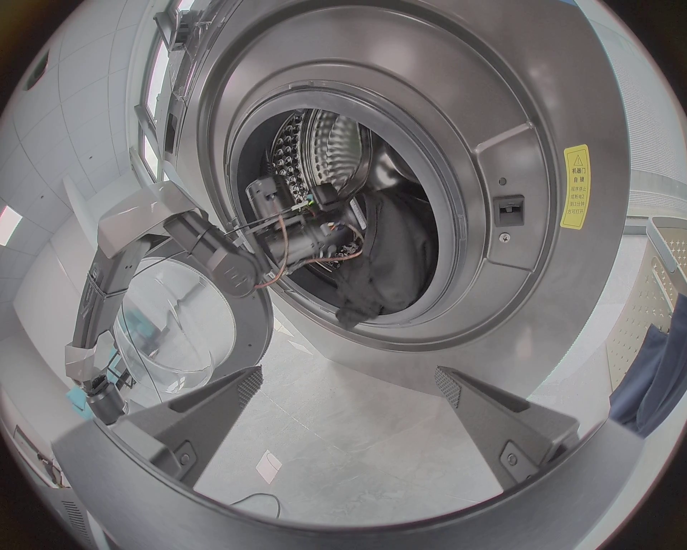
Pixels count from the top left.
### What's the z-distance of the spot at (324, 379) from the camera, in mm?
It's roughly 573 millimetres from the lens.

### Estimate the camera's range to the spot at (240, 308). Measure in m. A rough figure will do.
It's about 0.35 metres away.

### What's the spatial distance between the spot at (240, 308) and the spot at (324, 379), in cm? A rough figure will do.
~39 centimetres

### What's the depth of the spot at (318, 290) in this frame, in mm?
I'd estimate 351 millimetres.

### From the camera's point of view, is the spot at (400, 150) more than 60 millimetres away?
yes

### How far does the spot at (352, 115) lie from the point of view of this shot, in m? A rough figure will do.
I'd estimate 0.10 metres.

